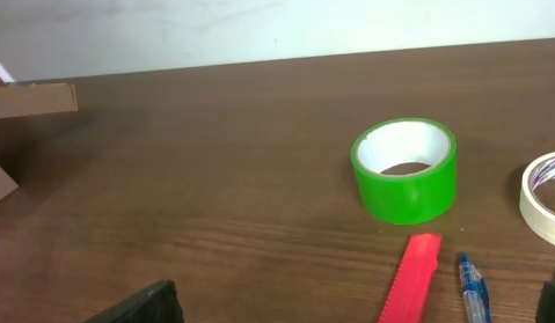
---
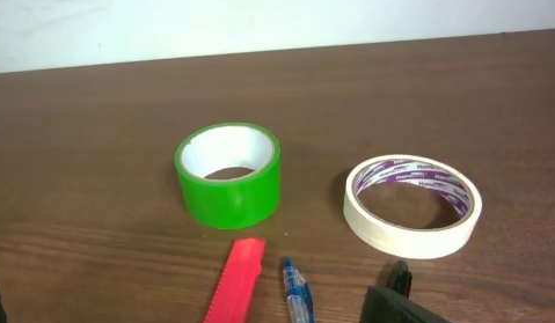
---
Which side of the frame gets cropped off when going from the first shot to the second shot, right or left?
left
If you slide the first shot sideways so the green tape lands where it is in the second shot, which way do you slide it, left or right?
left
